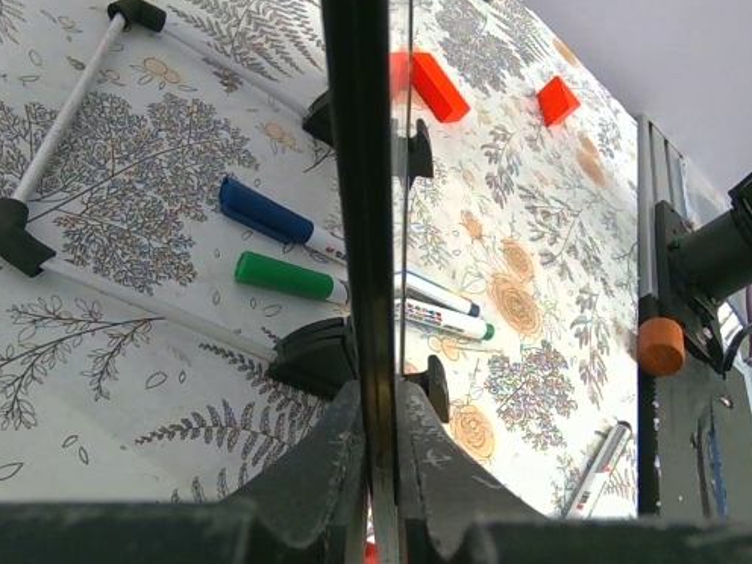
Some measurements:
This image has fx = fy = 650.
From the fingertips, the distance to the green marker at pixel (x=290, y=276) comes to 124 mm.
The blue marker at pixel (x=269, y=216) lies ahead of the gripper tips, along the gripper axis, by 124 mm.
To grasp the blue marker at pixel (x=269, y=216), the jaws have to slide left.
